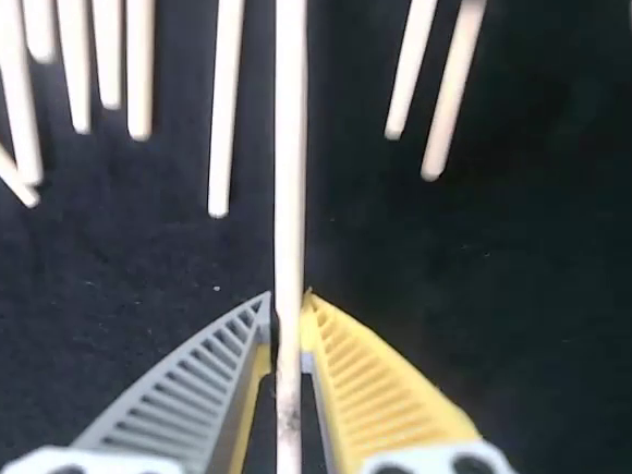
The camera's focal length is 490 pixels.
the table near (x=535, y=305) camera distance: 0.18 meters.
point (x=405, y=163) camera distance: 0.15 meters.
closer: point (x=430, y=160) or point (x=163, y=401): Point (x=163, y=401).
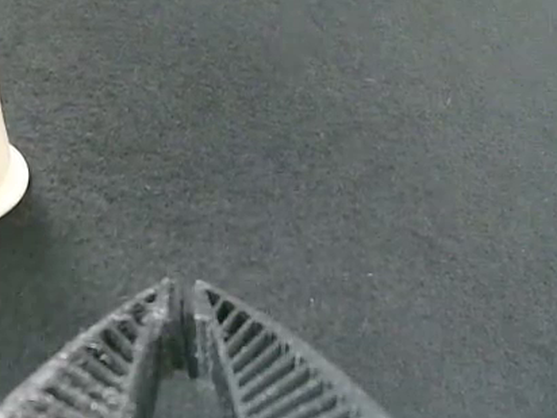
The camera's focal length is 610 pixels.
point (x=260, y=175) camera distance: 0.24 meters.
point (x=112, y=378) camera distance: 0.10 meters.
closer: point (x=346, y=111) or point (x=3, y=257): Point (x=3, y=257).
